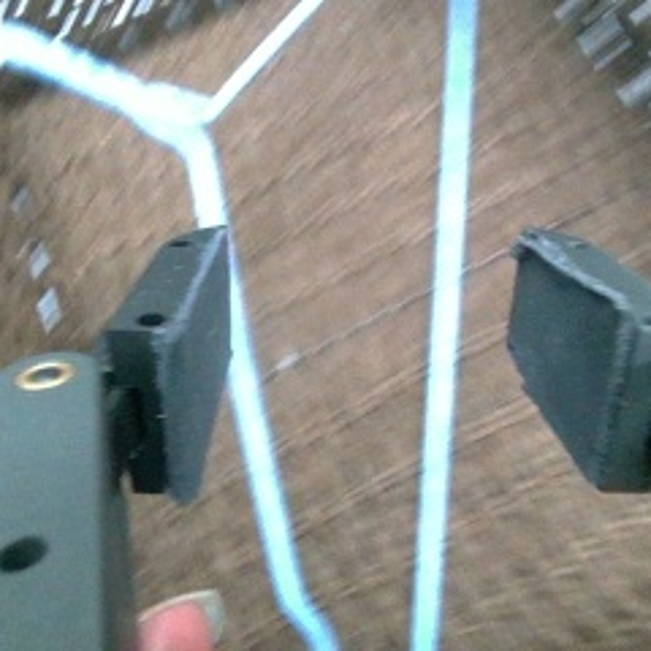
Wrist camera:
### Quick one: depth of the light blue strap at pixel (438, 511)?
It's about 197 mm away.

